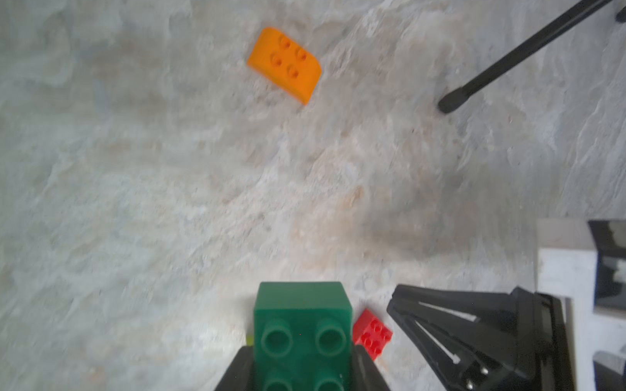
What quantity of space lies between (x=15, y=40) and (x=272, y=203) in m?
0.208

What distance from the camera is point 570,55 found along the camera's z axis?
344 mm

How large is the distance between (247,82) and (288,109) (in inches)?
1.60

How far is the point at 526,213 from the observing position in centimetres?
34.2

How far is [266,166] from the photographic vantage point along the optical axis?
0.775ft

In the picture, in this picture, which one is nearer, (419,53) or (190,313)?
(190,313)

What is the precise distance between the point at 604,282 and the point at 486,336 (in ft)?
0.213

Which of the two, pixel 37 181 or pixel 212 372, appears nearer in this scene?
pixel 37 181

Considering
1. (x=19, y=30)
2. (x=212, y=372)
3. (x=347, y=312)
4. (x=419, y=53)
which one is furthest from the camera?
(x=419, y=53)

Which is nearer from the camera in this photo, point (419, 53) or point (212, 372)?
point (212, 372)

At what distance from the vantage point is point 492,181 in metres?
0.320

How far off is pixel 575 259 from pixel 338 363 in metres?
0.137

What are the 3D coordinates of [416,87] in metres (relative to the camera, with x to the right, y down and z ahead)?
(0.107, -0.105, 0.279)

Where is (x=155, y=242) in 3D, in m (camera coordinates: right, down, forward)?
(-0.132, 0.037, 0.211)

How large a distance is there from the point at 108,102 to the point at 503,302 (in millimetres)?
320

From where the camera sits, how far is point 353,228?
266 millimetres

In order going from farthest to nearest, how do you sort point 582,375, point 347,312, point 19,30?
point 19,30 > point 582,375 > point 347,312

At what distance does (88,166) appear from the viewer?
194 mm

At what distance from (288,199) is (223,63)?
12.2 cm

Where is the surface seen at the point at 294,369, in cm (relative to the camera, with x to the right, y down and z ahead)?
(-0.6, 5.0, 7.6)

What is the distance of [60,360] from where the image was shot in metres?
0.194

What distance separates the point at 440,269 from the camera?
304 millimetres

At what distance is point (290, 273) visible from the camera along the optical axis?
0.248m
